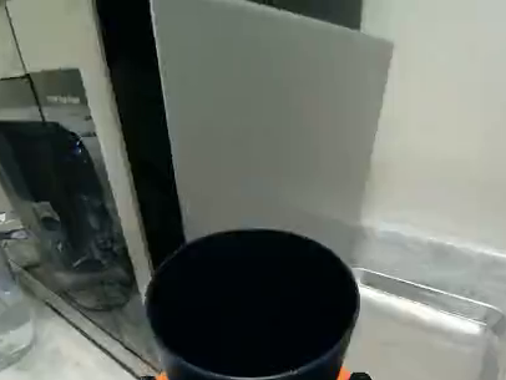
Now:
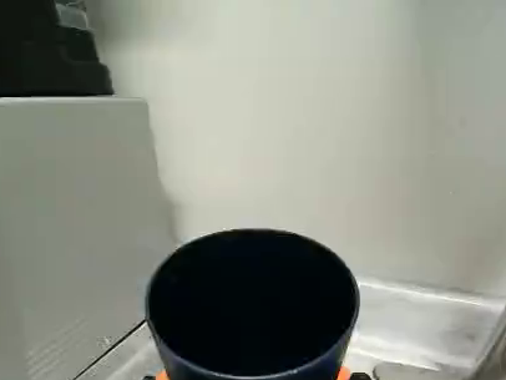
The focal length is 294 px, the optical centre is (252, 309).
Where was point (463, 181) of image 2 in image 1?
out of view
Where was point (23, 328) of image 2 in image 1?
hidden
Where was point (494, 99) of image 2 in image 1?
out of view
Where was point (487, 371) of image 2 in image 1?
out of view
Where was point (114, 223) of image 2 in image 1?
[342, 178]
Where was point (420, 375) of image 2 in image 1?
out of view
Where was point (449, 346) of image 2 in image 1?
out of view
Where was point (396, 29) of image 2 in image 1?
out of view
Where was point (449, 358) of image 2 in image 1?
out of view
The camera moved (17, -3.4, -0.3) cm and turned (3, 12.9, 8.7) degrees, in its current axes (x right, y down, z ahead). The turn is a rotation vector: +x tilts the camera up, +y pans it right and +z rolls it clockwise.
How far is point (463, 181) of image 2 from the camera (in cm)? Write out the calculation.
Same point in image 1: out of view, so can't triangulate
Depth by eye ≈ 33.4 cm
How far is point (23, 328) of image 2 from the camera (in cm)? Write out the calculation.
Same point in image 1: hidden, so can't triangulate
Depth by eye ≈ 28.3 cm
